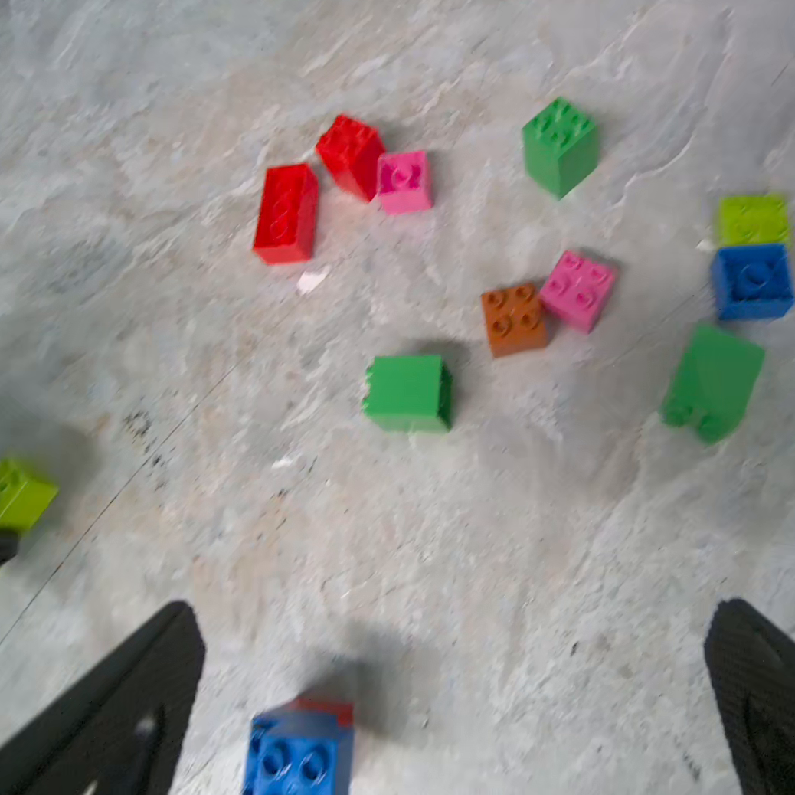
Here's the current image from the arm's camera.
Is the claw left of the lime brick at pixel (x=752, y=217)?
Yes
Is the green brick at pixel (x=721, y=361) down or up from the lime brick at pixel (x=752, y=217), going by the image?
down
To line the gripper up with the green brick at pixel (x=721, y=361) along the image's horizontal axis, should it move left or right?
right
